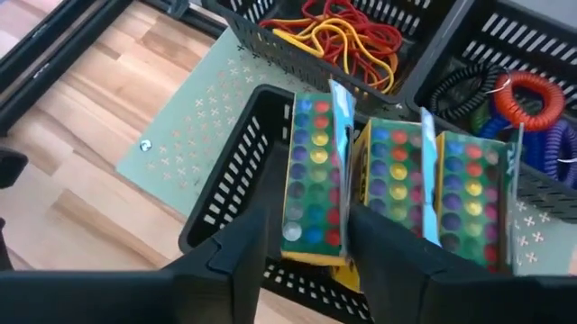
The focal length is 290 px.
what's the side-to-side gap from the fingers to the black coil seen at (488, 71)
Answer in cm. 13.6 right
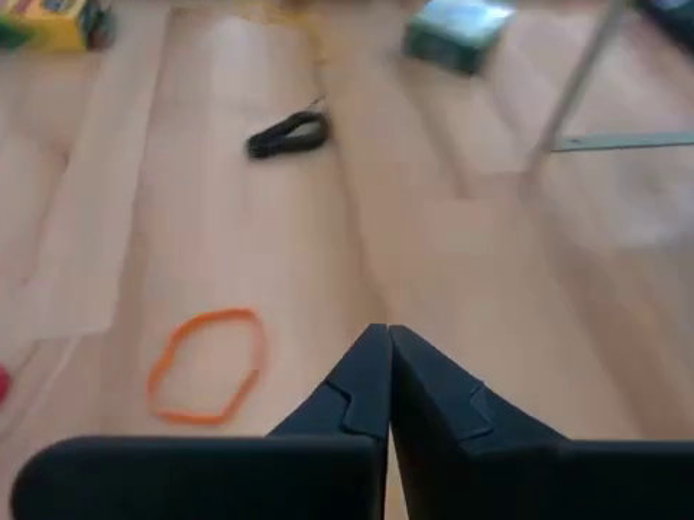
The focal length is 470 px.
what's the side-to-side gap from the fingers to the yellow-and-green cardboard crayon box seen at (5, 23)
Answer in cm. 29.2 left
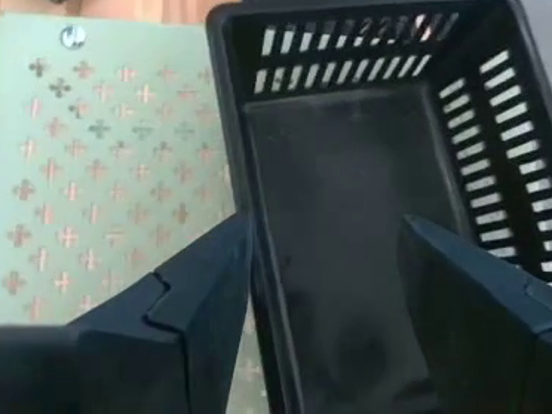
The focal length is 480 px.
what's the side-to-side gap from the fingers to the black tray seen at (389, 109)
Answer in cm. 3.3 right
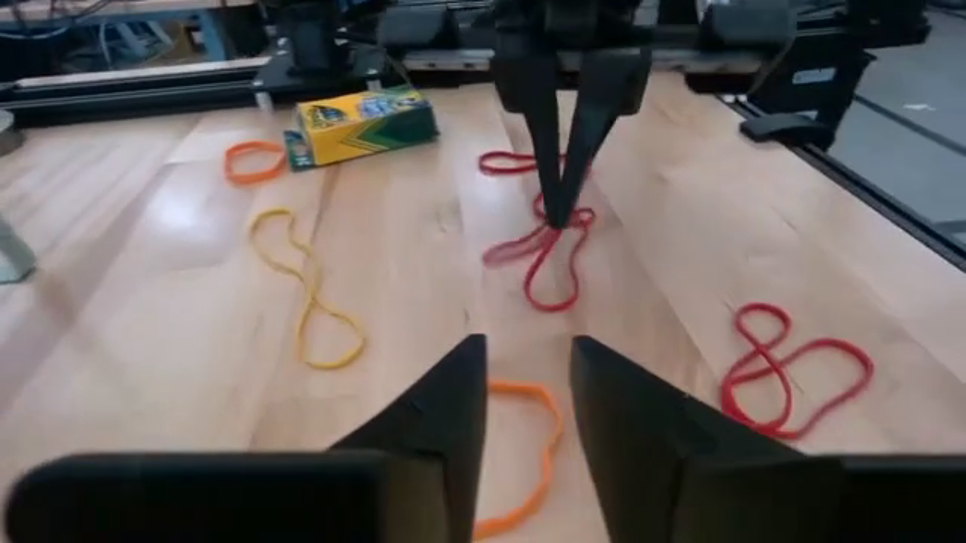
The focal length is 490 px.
what's the side-to-side gap from the fingers to the yellow-and-green cardboard crayon box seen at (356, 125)
Answer in cm. 10.8 left
